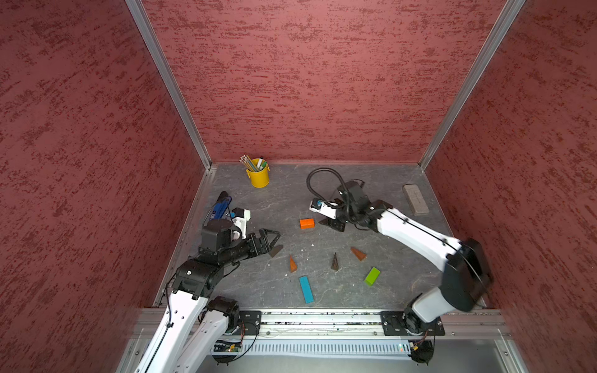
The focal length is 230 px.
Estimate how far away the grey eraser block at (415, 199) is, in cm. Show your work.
Actual span ≈ 16.4 cm
Edge pixels: (407, 184), (423, 214)
Apparent span = √((423 − 407)² + (214 − 184)²) = 34 px
Depth = focal length × actual span / apparent span = 230 × 16.4 / 34 = 110.9 cm
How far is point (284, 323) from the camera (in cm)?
76.7
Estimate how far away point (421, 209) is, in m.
1.02
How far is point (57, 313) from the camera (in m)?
0.51
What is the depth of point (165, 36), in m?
0.79
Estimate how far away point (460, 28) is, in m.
0.77
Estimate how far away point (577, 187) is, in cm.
55.8
